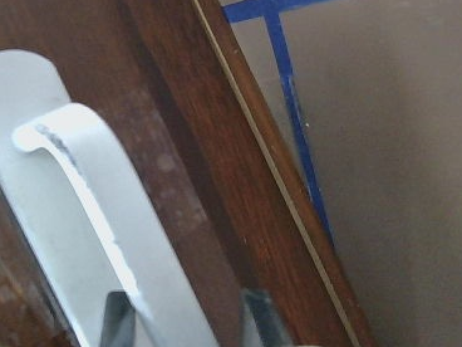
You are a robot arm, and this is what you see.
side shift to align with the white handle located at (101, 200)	left 0.02m
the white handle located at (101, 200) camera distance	0.14m
